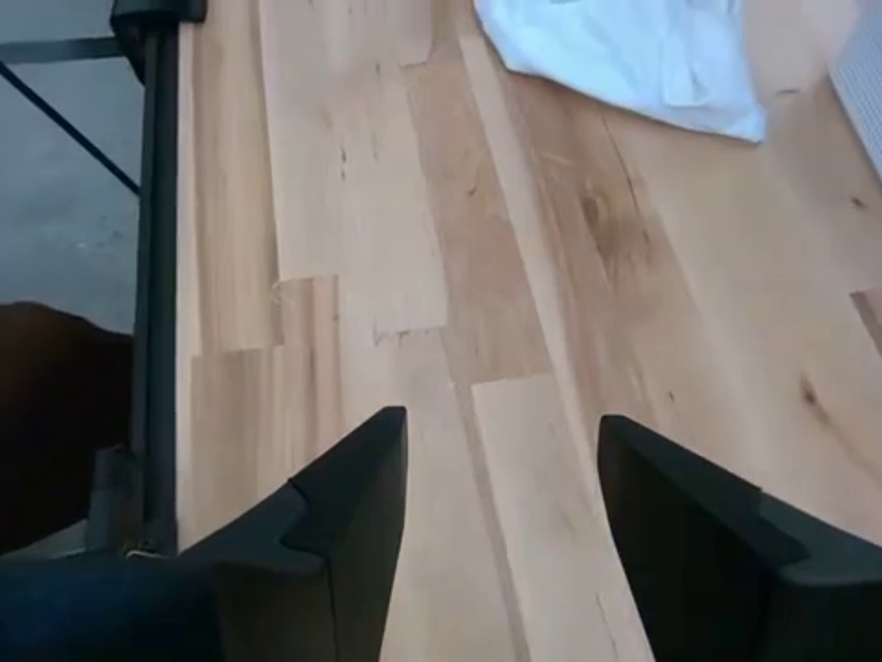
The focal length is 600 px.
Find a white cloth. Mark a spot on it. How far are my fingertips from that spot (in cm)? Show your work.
Where the fingertips would meet: pixel (506, 435), depth ≈ 10.9 cm
White cloth: pixel (651, 54), depth ≈ 37.1 cm
Forward = object depth - fingertip depth = 37.1 - 10.9 = 26.2 cm
Right of the fingertips ≈ 11.7 cm
Down from the fingertips ≈ -19.5 cm
Distance = √(forward² + right² + down²) = √(26.2² + 11.7² + (-19.5)²) = 34.7 cm
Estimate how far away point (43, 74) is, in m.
1.280
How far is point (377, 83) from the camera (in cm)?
38.2
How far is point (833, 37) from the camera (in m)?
0.429
